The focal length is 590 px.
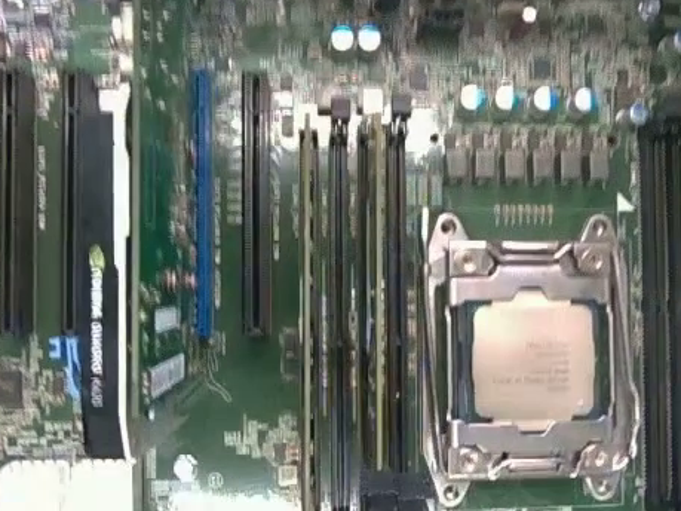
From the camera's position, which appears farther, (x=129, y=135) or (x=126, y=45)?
(x=126, y=45)

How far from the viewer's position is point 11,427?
0.20 meters

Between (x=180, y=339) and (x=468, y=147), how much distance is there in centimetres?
11.9

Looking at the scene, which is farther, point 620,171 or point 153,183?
point 620,171

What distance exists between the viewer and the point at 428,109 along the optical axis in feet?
0.70

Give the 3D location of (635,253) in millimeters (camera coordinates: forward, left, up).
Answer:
(213, -109, 1)

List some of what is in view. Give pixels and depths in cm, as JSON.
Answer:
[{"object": "socket", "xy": [531, 358], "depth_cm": 20.2}]

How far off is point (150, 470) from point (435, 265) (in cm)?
12.2

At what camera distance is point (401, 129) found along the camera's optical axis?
0.676ft

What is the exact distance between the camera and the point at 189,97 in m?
0.18

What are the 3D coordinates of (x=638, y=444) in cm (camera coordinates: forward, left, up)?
(20.8, -10.9, -6.9)

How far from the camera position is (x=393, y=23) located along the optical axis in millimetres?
214

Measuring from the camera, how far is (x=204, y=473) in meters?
0.20

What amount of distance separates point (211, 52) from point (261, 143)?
0.04m

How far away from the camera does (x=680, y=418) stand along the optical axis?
0.680ft

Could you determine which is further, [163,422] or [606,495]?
[606,495]

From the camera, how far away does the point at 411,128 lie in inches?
8.34

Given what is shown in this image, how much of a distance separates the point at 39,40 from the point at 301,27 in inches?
3.62
